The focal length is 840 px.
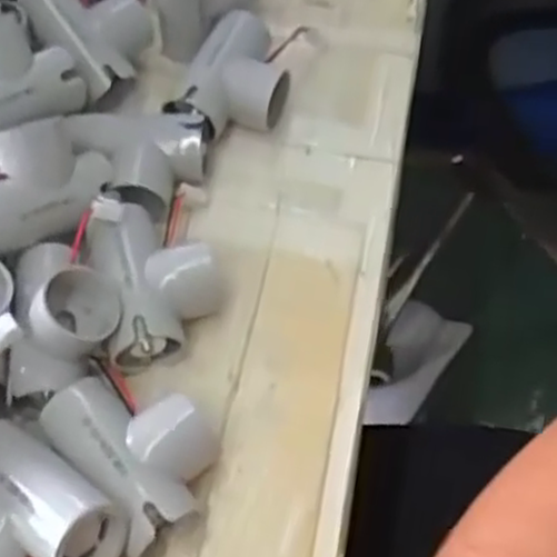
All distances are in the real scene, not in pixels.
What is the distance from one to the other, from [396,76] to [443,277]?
77.2 centimetres

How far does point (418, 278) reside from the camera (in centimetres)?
118.0

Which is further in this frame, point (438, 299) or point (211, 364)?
point (438, 299)

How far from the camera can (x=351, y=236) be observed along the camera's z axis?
42.6 cm

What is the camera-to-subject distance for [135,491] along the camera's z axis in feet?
1.08

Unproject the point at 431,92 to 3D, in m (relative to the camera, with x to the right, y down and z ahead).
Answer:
(0.143, -0.174, 0.788)

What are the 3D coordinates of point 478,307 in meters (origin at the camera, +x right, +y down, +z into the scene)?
(0.288, 0.041, 1.241)

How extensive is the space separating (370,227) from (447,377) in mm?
809

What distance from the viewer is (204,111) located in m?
0.44

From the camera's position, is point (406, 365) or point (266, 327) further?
point (406, 365)

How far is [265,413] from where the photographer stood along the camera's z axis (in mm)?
379

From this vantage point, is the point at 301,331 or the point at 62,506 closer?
the point at 62,506

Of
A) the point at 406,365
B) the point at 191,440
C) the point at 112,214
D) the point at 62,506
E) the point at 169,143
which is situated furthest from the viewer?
the point at 406,365

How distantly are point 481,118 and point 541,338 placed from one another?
1.724 feet

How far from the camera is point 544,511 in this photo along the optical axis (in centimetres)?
30.0

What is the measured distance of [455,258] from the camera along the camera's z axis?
1236mm

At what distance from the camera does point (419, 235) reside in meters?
1.27

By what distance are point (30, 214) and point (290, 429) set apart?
15.2 centimetres

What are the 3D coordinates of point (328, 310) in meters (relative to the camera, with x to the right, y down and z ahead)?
(0.024, 0.015, 0.408)

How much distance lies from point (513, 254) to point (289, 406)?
94.1cm

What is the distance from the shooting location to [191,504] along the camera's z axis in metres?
0.33

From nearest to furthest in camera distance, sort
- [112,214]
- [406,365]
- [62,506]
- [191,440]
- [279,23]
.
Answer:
[62,506] → [191,440] → [112,214] → [279,23] → [406,365]

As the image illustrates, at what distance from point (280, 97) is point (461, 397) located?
0.80 m
